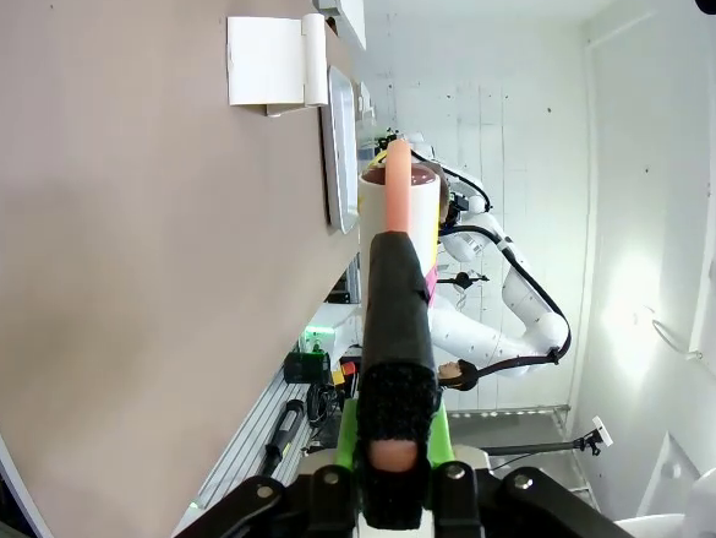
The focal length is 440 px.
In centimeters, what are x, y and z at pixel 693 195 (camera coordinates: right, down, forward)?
(189.5, -42.9, 198.7)

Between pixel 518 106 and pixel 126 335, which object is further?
pixel 518 106

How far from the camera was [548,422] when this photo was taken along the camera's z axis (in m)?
4.111

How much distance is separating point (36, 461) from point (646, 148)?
3.288 m

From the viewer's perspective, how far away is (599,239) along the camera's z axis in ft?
11.405

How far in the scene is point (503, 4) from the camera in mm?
3121

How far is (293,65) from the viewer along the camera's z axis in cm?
45.6

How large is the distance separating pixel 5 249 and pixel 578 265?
13.834ft

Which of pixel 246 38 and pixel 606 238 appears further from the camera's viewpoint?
pixel 606 238

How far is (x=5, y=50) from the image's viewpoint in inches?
6.06

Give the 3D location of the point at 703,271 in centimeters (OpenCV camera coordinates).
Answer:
(187.8, 0.0, 190.5)

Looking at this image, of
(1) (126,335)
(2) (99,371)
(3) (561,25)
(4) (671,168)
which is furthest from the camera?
(3) (561,25)

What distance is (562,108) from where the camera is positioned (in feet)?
11.429

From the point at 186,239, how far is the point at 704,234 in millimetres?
2554

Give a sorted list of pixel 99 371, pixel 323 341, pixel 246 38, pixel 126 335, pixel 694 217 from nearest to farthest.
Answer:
pixel 99 371 < pixel 126 335 < pixel 246 38 < pixel 323 341 < pixel 694 217

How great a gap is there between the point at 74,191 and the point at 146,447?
0.607 feet

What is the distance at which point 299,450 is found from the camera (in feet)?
3.497

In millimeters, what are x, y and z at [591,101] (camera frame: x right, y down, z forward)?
(2058, -1491, 3362)

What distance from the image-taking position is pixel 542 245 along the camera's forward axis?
380.0 centimetres

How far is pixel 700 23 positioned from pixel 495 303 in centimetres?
291.3

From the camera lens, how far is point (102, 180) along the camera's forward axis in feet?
0.813

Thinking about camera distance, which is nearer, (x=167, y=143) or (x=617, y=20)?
(x=167, y=143)

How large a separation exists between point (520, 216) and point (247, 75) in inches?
146.12
